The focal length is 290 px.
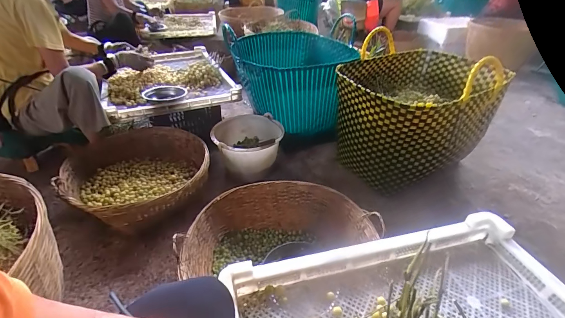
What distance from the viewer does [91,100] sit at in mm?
1105

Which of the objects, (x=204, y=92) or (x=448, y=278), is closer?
(x=448, y=278)

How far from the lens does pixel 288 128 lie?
132.8 cm

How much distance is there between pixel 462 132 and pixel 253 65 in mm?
846

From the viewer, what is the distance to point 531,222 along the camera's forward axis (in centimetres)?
105.2

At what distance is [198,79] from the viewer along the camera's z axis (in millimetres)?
1402

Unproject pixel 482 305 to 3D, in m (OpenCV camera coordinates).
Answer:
(0.353, 0.260, 0.510)

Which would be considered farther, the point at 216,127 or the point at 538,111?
the point at 538,111

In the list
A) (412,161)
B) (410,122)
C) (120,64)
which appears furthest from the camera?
(120,64)

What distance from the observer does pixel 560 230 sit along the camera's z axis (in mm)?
1033

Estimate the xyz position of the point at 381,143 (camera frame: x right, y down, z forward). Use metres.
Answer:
(0.366, -0.056, 1.066)

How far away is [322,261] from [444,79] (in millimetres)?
1235

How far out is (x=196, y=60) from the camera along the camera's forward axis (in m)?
1.691

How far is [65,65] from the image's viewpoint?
1.132 meters

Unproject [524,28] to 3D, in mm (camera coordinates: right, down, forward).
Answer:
(1778, -956, 2115)

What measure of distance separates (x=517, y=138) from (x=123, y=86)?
6.659ft

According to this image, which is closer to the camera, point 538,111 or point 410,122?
point 410,122

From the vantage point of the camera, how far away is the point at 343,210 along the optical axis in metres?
0.906

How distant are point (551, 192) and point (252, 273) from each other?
4.542 ft

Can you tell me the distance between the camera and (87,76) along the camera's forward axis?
107.2cm

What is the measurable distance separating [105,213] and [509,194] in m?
1.542

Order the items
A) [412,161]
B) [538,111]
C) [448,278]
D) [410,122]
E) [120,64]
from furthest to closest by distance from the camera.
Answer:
[538,111] → [120,64] → [412,161] → [410,122] → [448,278]

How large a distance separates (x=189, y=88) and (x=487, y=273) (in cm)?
133.2
